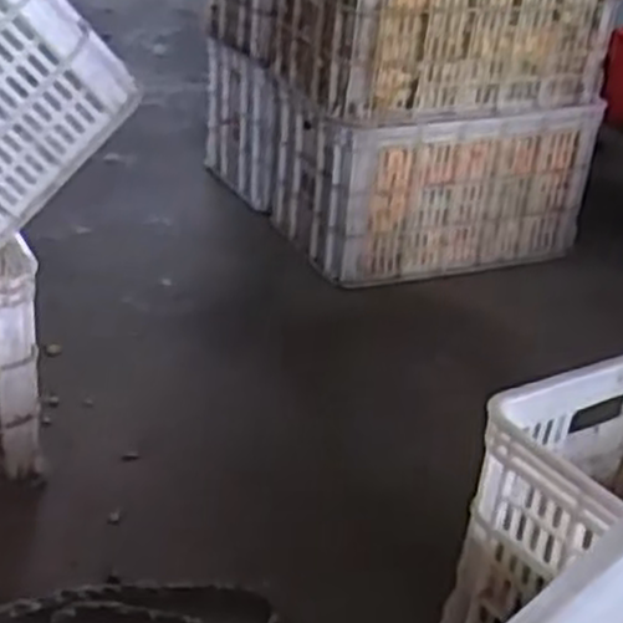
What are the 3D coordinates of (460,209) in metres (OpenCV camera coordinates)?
(0.252, -0.170, 1.756)

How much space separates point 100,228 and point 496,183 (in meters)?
0.740

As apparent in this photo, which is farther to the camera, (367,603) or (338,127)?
(338,127)

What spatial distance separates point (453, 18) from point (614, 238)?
1.693 feet

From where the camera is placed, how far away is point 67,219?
1.875 m

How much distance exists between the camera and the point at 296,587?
40.14 inches

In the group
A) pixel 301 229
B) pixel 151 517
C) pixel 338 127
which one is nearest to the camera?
pixel 151 517

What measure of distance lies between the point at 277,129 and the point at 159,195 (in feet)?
0.952

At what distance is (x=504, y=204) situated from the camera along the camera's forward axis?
5.847ft

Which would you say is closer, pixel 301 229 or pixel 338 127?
pixel 338 127

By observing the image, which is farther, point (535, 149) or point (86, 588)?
point (535, 149)

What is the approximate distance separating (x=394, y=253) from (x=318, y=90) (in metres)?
0.299

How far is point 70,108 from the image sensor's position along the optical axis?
3.612 ft

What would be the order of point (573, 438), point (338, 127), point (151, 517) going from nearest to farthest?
point (573, 438)
point (151, 517)
point (338, 127)

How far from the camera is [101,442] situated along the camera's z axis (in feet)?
4.107

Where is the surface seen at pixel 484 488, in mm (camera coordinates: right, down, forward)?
(155, 161, 905)

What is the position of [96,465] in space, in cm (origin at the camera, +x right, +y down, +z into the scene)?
(-26.7, 19.2, 120.7)

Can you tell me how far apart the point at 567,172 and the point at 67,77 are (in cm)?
98.4

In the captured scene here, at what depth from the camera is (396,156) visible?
5.398ft

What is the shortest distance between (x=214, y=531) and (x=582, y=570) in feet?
2.421

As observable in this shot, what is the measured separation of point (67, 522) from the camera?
1104mm

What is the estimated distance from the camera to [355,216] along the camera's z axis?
1.674 metres

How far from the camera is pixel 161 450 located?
1.228 meters
